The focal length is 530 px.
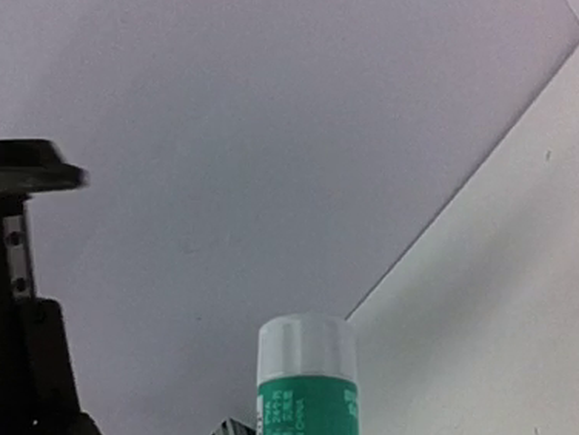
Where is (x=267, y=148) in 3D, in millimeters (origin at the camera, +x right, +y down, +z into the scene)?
(-25, -77, 594)

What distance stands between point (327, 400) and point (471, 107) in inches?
24.48

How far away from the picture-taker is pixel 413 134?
0.64m

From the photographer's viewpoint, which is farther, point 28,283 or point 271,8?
point 271,8

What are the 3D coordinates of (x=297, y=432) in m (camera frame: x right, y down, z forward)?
(0.001, 0.037, 0.087)

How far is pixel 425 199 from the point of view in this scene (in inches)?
26.42

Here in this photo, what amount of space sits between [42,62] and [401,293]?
494mm

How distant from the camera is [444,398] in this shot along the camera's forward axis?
0.49m

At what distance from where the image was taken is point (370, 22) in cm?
57.3

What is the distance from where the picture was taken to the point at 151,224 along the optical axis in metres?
0.59

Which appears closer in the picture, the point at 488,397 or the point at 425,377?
the point at 488,397

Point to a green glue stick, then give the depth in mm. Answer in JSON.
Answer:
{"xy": [307, 432], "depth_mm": 86}

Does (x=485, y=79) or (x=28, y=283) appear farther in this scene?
(x=485, y=79)

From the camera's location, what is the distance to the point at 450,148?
2.148 feet

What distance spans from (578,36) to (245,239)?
54.1 centimetres

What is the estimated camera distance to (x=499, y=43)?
0.62 metres

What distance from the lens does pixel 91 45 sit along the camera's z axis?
0.50 meters

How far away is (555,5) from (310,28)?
0.35 meters
